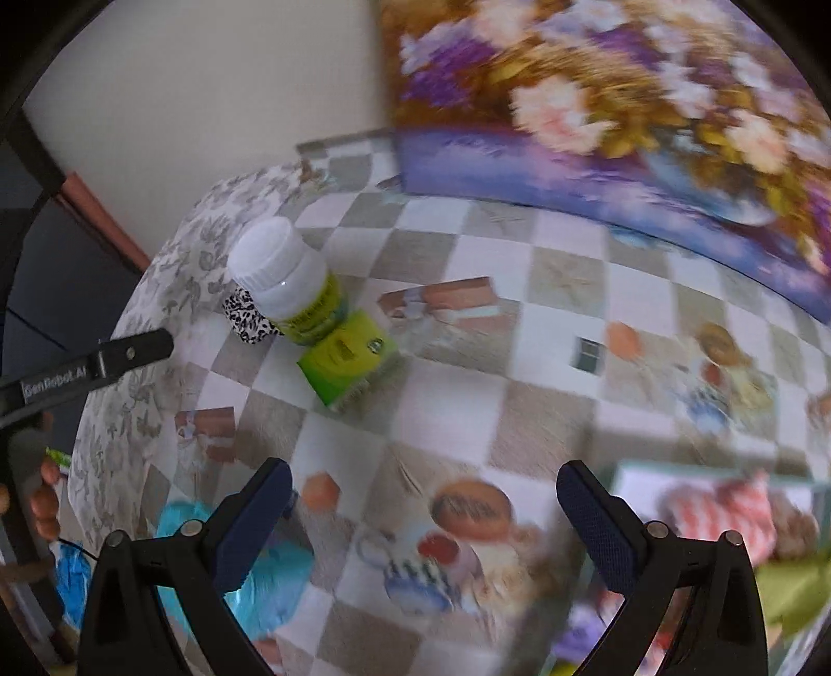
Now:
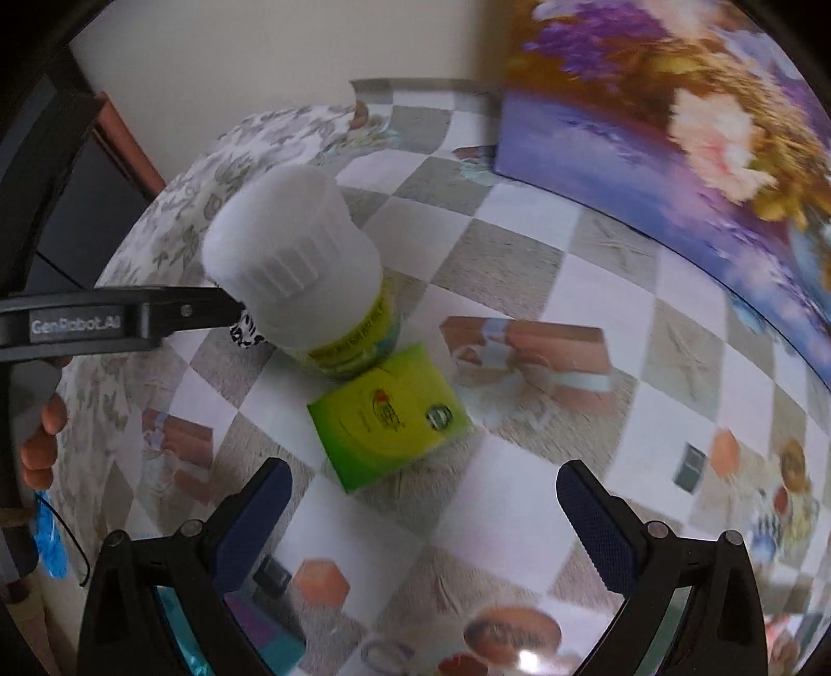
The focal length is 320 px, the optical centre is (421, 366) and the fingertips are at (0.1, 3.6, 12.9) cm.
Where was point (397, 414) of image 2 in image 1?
[351, 350]
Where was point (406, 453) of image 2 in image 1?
[360, 371]
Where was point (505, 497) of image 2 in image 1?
[436, 396]
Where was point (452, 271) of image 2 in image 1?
[382, 266]
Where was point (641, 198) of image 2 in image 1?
[511, 180]
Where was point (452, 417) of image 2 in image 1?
[384, 344]
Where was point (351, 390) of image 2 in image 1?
[323, 345]
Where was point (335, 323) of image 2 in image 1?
[303, 297]
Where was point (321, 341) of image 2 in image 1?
[295, 312]
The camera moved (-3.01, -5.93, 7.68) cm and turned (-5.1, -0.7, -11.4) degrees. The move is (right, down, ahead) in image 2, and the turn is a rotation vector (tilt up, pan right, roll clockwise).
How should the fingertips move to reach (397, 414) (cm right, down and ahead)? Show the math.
In image 1: (351, 350)
Lens distortion: small
Without the rotation = (351, 350) rotated by (5.1, 0.7, 11.4) degrees = (362, 308)
Parallax in y = 308 - 414 = -106 px
Pixels from centre = 308 - 366 = -58 px
Depth = (focal length * move down - pixels from centre * move ahead) / parallax = (320 * (-5.93) - (-58) * 7.68) / (-106) = (-1897.6 - (-445.44)) / (-106) = -1452.16 / (-106) = 13.7 cm
Right of the camera = (x - centre x) * depth / focal length = (397 - 421) * 13.7 / 320 = -1.0 cm
Down from the camera = (y - centre y) * depth / focal length = (414 - 366) * 13.7 / 320 = 2.1 cm
Offset = (right, down, depth) - fingertips = (-1.0, 2.1, 13.7) - (0.1, 3.6, 12.9) = (-1.1, -1.5, 0.8) cm
Between the fingers? maybe
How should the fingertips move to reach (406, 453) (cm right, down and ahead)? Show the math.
In image 1: (360, 371)
Lens distortion: small
Without the rotation = (360, 371) rotated by (5.1, 0.7, 11.4) degrees = (367, 331)
Parallax in y = 331 - 453 = -122 px
Pixels from centre = 331 - 366 = -35 px
Depth = (focal length * move down - pixels from centre * move ahead) / parallax = (320 * (-5.93) - (-35) * 7.68) / (-122) = (-1897.6 - (-268.8)) / (-122) = -1628.8 / (-122) = 13.4 cm
Right of the camera = (x - centre x) * depth / focal length = (406 - 421) * 13.4 / 320 = -0.6 cm
Down from the camera = (y - centre y) * depth / focal length = (453 - 366) * 13.4 / 320 = 3.6 cm
Offset = (right, down, depth) - fingertips = (-0.6, 3.6, 13.4) - (0.1, 3.6, 12.9) = (-0.7, 0.0, 0.5) cm
Between the fingers? yes
